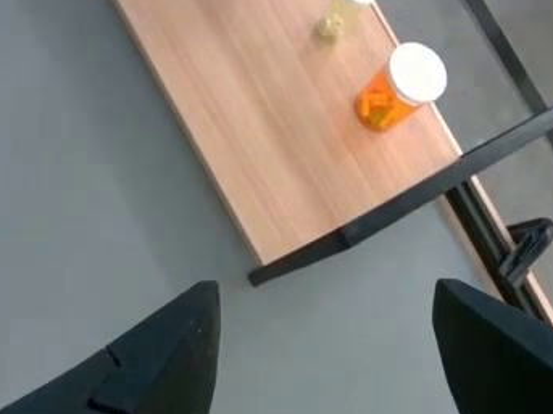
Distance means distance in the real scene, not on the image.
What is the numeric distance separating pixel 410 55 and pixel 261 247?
168 mm

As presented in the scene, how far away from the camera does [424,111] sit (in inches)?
17.18

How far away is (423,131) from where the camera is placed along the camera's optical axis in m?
0.43

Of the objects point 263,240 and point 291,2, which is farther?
point 291,2

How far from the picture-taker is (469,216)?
1.516ft

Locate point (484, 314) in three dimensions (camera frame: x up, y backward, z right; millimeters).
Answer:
(-18, -86, 34)

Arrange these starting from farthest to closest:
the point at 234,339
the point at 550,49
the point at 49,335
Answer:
1. the point at 550,49
2. the point at 234,339
3. the point at 49,335

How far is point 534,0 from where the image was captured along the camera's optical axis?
1731 millimetres

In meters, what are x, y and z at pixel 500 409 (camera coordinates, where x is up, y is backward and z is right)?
(-0.032, -0.080, 0.035)

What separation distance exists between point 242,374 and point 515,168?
137.6 centimetres

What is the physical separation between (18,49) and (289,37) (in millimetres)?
205

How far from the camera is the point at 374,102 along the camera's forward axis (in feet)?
1.30

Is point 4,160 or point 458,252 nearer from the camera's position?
point 4,160

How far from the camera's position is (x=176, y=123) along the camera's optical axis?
1.380 feet

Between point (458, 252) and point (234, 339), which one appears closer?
point (234, 339)

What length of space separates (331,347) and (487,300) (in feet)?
1.08

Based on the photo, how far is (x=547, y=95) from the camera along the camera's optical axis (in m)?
1.64

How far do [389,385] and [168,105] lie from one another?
28.4 centimetres

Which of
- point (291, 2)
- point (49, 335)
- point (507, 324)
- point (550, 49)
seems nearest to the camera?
point (507, 324)

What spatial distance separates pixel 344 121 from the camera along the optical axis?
0.41m

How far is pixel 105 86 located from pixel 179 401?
375 mm

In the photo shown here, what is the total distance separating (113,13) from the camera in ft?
1.41

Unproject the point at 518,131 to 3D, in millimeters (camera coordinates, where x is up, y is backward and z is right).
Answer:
(41, -283, 131)
